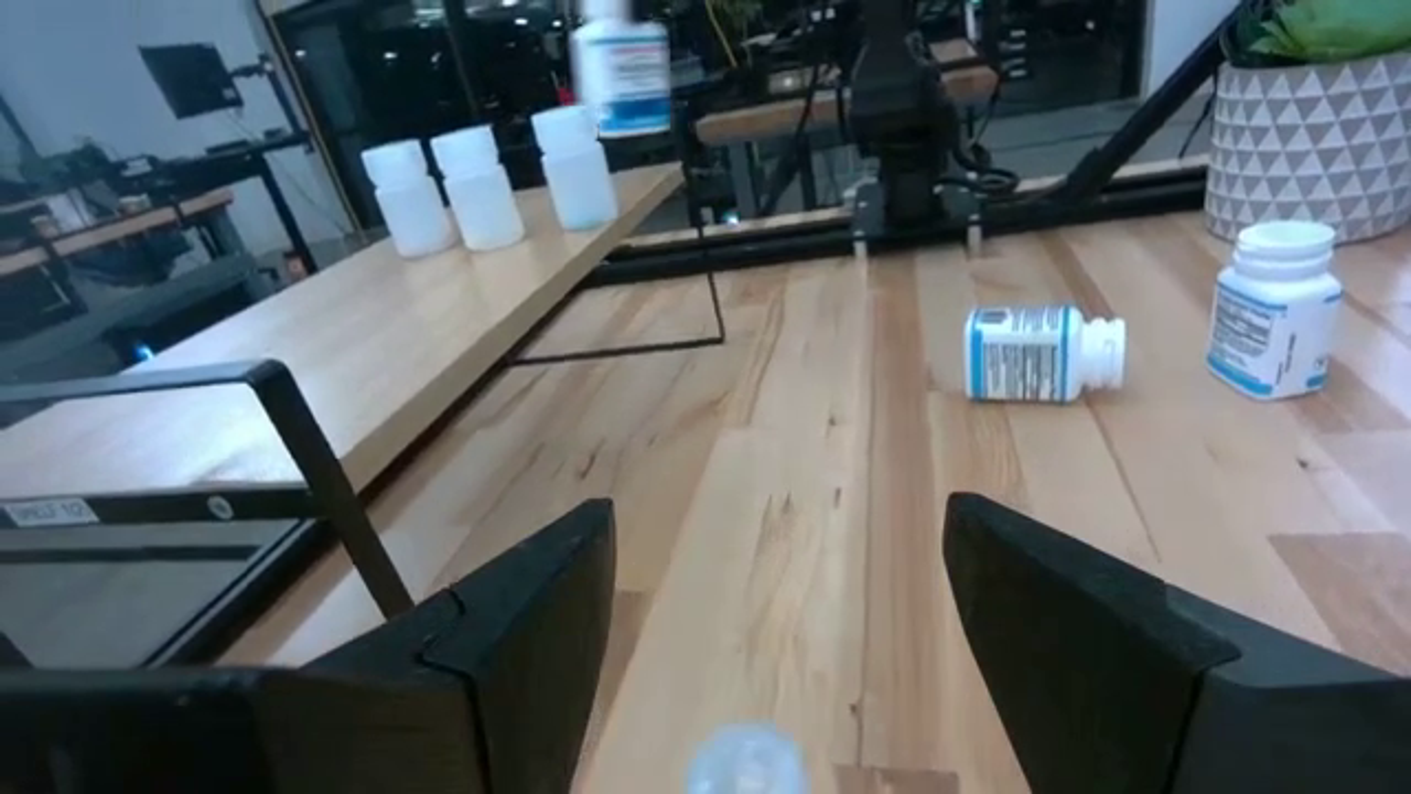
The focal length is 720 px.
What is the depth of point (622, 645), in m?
0.32
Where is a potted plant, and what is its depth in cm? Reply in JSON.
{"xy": [1310, 135], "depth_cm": 48.8}
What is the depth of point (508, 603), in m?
0.07
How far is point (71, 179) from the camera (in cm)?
274.1
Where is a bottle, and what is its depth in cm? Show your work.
Location: (1041, 353)
Opposite edges: (1045, 307), (1045, 400)
Size in the image = 400 - 307 = 93 px
True size ≈ 5.3 cm
Depth = focal length · true size / size in the image = 720 · 5.3 / 93 = 41.0 cm
